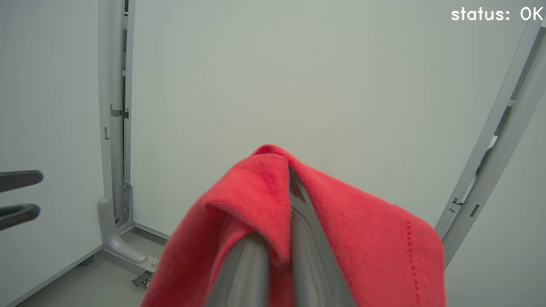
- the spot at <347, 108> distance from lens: 52.3 cm.
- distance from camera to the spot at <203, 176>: 67.1 cm.
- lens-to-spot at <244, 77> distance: 56.1 cm.
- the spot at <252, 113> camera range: 58.4 cm.
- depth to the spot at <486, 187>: 49.1 cm.
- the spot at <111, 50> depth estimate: 56.0 cm.
